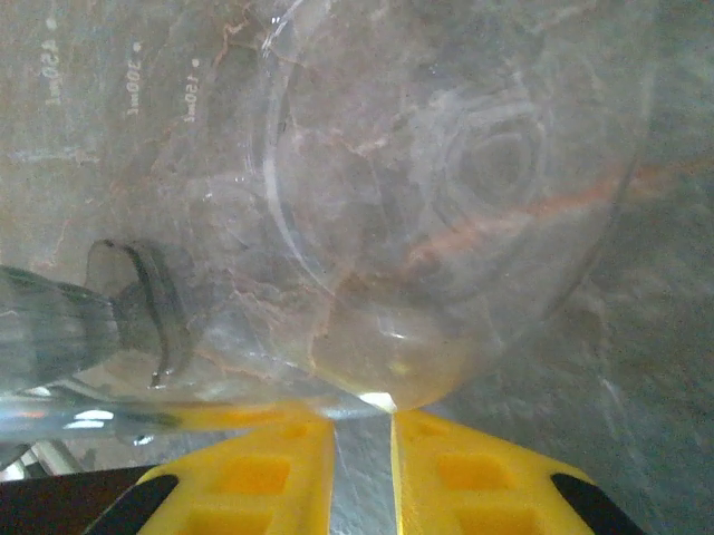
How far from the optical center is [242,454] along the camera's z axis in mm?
70

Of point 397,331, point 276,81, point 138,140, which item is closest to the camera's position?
point 397,331

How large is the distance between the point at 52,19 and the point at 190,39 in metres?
0.177

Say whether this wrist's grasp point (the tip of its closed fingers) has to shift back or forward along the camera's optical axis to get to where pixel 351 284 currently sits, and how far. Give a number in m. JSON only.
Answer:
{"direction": "forward", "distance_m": 0.025}

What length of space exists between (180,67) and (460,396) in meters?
0.159

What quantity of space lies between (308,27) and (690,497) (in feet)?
0.443

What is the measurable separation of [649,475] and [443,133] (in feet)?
0.249

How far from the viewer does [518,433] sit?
0.090m

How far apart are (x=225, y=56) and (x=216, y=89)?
1.2 cm

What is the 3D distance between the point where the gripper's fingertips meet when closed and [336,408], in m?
0.034

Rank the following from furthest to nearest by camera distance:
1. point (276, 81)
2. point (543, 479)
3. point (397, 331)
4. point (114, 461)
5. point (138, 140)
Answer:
1. point (114, 461)
2. point (138, 140)
3. point (276, 81)
4. point (397, 331)
5. point (543, 479)

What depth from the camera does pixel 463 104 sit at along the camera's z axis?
3.63 inches

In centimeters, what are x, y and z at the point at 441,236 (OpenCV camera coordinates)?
(1.8, -0.6, 9.8)

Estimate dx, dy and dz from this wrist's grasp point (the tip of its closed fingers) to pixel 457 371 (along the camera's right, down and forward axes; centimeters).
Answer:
(2.1, -1.1, 0.5)

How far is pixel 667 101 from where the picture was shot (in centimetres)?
6.9

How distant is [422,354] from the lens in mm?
105

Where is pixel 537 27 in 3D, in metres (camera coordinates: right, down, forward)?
(0.033, -0.044, 0.081)

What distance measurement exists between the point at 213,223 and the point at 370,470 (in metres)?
0.102

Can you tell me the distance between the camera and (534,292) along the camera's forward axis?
0.086 meters

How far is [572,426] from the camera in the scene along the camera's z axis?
3.26 inches

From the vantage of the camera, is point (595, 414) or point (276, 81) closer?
point (595, 414)

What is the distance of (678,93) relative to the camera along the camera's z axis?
0.068m

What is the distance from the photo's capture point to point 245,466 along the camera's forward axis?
0.070m

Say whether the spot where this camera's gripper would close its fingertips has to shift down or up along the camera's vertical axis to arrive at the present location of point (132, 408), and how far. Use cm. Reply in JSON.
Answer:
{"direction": "down", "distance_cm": 3.7}

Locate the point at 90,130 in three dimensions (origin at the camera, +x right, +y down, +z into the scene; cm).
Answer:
(-15.0, -7.4, 24.0)

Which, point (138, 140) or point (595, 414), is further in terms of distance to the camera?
point (138, 140)

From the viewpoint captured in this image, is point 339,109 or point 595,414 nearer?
point 595,414
